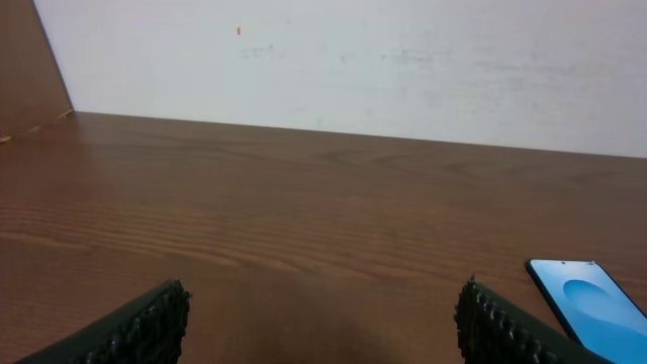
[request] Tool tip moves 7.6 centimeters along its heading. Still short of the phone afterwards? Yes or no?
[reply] Yes.
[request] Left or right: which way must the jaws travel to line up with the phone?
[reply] Right.
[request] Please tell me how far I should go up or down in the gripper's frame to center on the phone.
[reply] 16.0 centimeters down.
